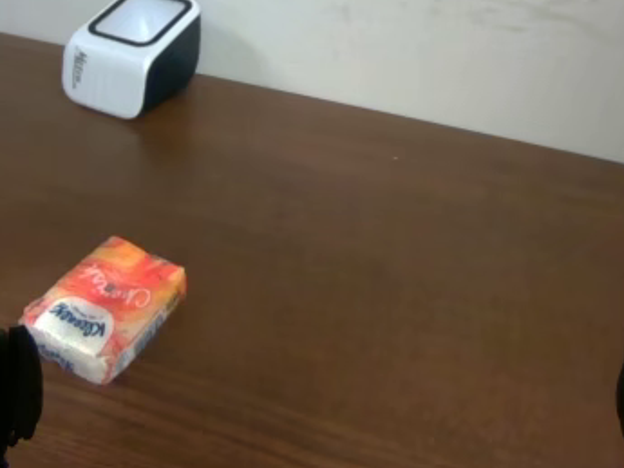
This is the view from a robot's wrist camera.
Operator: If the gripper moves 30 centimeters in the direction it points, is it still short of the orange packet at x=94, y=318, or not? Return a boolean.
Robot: false
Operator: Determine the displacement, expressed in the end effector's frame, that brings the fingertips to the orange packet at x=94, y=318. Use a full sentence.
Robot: In the end effector's own frame, reaching the orange packet at x=94, y=318 takes a move of 11 centimeters to the left, 13 centimeters down and 16 centimeters forward.
